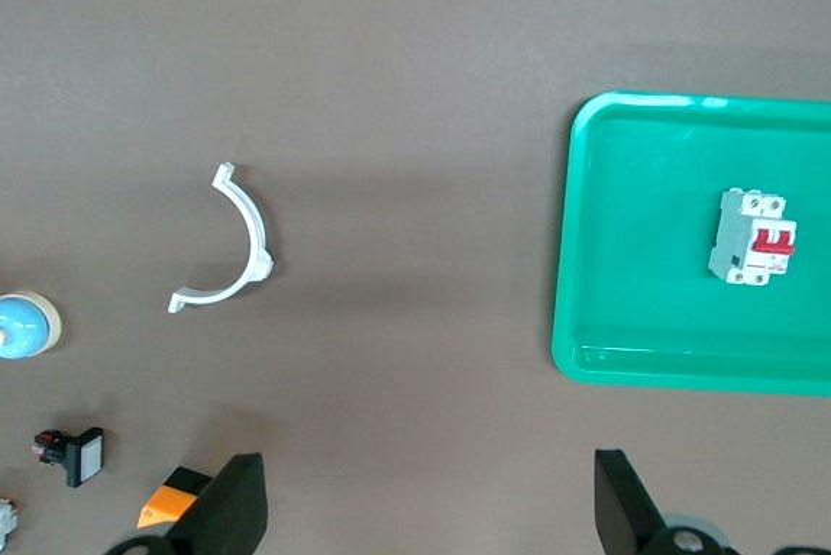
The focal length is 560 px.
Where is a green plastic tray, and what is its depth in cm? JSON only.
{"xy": [644, 316], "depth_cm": 53.3}
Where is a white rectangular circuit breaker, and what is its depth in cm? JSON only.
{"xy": [754, 247], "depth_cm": 44.4}
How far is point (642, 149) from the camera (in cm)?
49.6
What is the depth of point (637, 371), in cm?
52.1
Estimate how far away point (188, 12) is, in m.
0.477
